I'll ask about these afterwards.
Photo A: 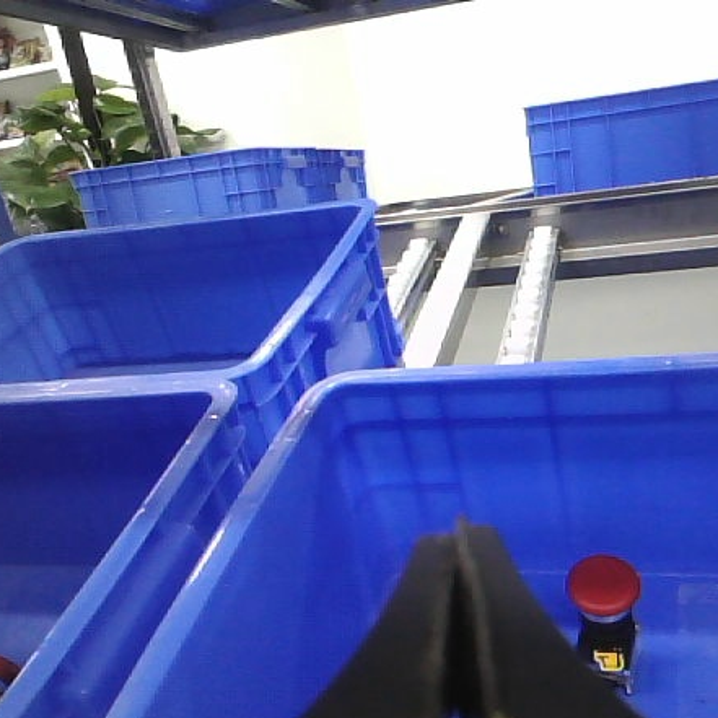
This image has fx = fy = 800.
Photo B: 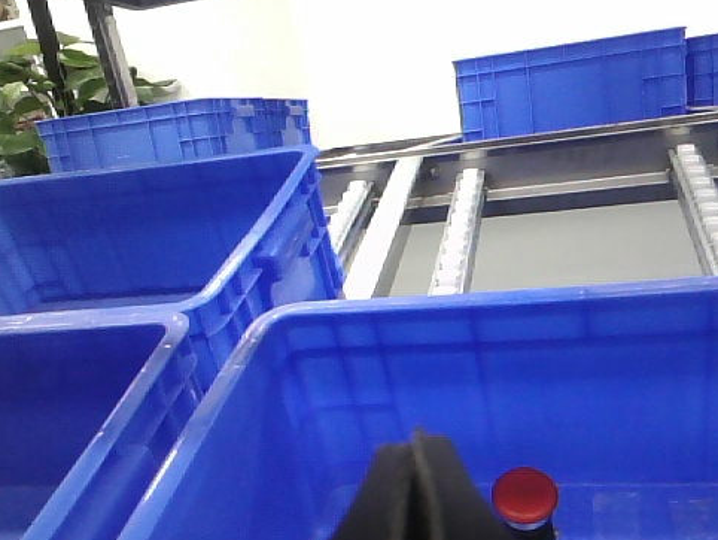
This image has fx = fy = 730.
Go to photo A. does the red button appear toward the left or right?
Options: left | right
right
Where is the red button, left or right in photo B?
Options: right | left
right
